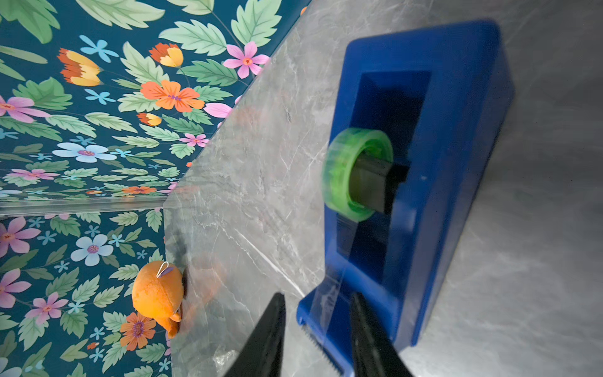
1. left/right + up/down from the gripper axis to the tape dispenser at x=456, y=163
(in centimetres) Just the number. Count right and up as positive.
+5.2, +6.0
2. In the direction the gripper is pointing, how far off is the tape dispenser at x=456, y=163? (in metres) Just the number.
0.010
